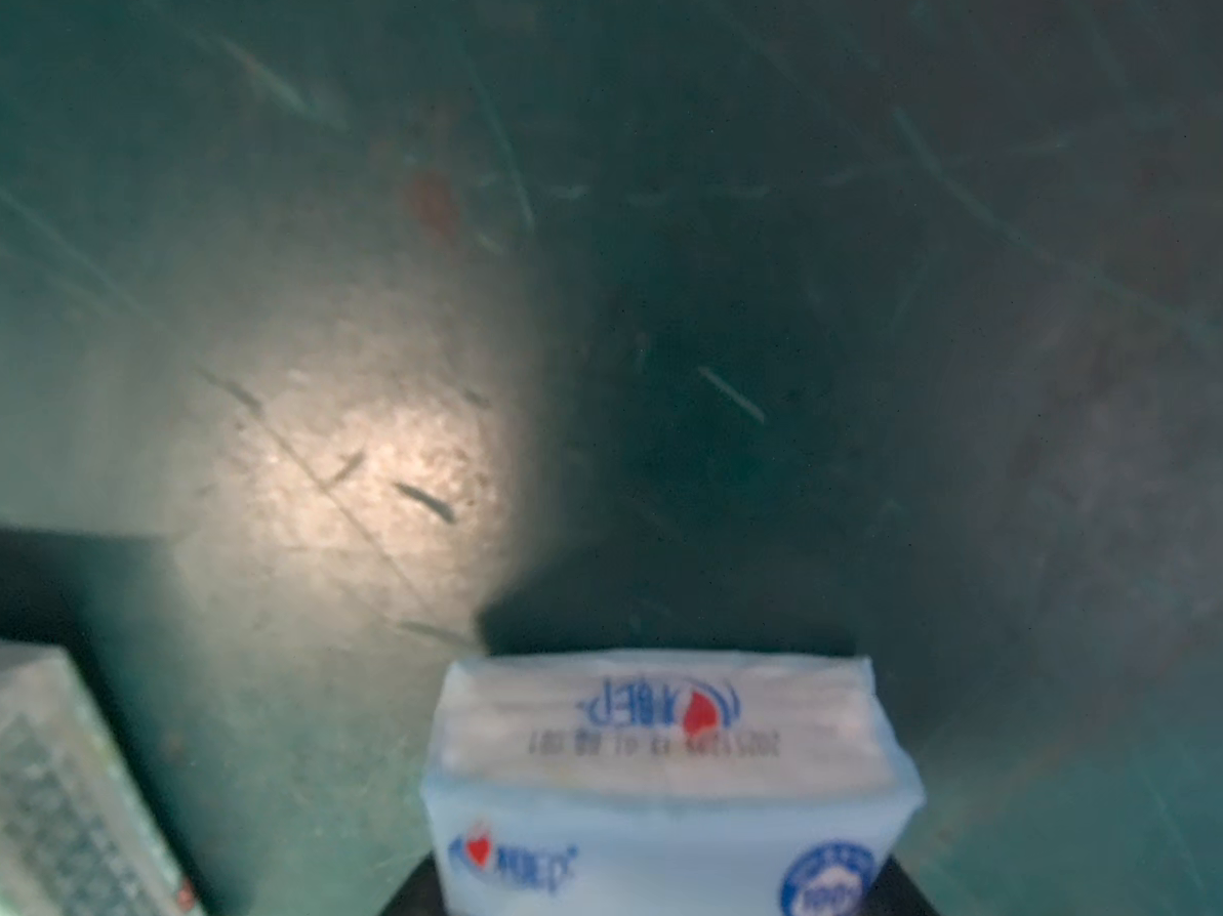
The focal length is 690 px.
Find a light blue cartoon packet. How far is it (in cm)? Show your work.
Position in the image: (669, 804)
Opposite edges: (447, 901), (860, 901)
Size in pixels = 860 - 447 = 413 px
Real size ~ 4.6 cm
Depth = focal length * real size / size in pixels = 690 * 4.6 / 413 = 7.7 cm
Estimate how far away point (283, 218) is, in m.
0.07
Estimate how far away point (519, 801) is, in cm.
7.2
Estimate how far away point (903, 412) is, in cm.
7.5
